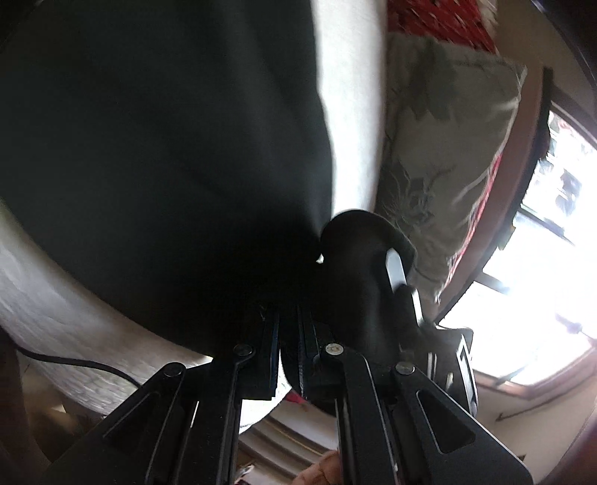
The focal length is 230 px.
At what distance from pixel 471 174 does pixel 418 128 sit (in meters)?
0.144

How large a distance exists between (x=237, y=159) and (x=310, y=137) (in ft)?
0.254

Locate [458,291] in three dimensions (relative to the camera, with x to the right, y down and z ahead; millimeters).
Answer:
(957, 255, 1022)

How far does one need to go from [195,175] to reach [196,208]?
1.6cm

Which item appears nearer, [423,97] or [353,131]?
[353,131]

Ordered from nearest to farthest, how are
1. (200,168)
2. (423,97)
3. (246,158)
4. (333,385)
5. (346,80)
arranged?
(333,385)
(200,168)
(246,158)
(346,80)
(423,97)

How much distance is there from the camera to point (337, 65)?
15.5 centimetres

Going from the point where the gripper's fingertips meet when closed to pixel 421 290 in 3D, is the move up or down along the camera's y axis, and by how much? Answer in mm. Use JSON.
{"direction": "down", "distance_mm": 99}

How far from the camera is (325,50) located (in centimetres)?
13.2

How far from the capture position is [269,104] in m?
0.110

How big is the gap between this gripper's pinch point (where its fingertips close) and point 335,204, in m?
0.173

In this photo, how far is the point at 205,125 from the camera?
8.4 cm

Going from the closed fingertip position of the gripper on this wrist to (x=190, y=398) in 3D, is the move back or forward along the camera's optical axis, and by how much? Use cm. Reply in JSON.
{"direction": "back", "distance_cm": 7.5}

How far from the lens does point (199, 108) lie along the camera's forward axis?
7.7cm

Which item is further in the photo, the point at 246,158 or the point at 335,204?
the point at 335,204

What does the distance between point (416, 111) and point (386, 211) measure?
261 mm

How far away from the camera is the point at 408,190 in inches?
18.08

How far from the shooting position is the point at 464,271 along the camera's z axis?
0.938 metres

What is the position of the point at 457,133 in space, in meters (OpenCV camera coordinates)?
(0.319, -0.213, 0.308)

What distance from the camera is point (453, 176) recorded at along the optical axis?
0.365m

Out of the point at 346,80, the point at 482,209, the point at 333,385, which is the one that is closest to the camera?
the point at 333,385

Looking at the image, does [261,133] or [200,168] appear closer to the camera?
[200,168]

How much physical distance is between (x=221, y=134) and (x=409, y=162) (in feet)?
1.497

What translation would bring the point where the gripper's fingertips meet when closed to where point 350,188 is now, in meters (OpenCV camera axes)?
(0.083, -0.113, 0.166)

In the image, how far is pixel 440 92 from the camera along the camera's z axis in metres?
0.284

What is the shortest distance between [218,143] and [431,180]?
0.464 meters

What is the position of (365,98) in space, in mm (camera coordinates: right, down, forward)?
(96, -185, 234)
